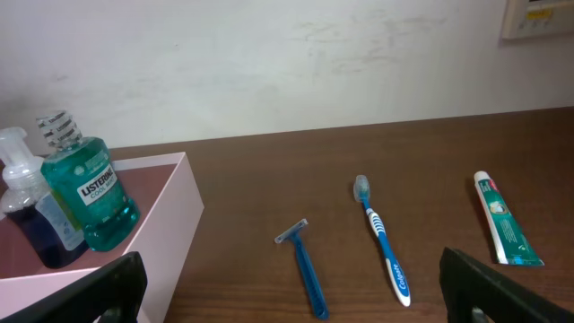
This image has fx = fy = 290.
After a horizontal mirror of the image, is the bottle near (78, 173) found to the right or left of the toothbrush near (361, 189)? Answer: Right
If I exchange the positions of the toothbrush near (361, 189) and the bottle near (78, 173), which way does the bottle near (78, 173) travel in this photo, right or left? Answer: Right
